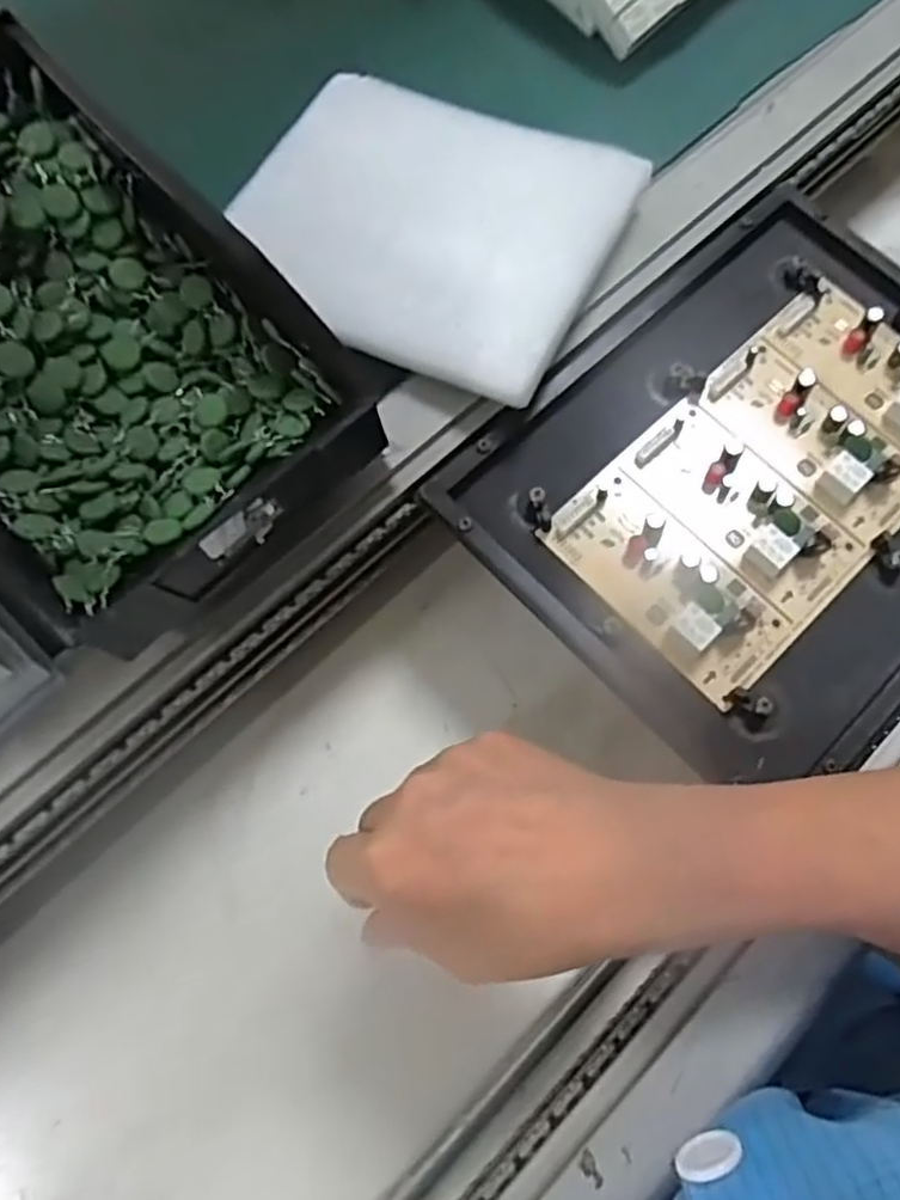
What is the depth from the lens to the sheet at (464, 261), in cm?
40.8
